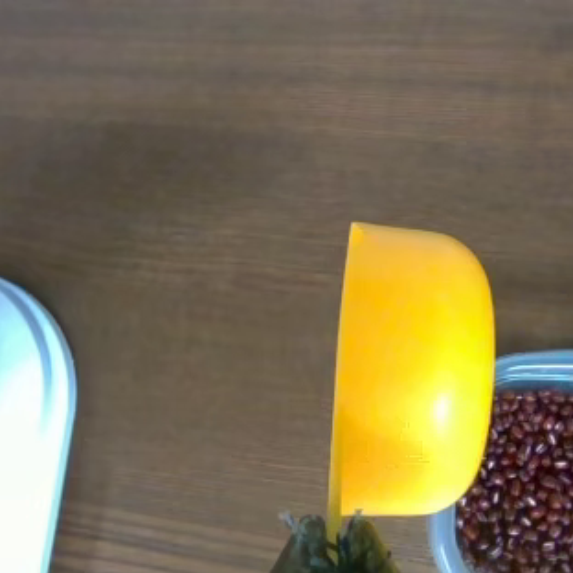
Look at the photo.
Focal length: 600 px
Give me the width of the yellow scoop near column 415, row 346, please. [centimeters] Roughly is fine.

3

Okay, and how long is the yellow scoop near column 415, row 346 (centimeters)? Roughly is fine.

5

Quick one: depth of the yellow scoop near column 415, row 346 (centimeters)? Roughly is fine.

10

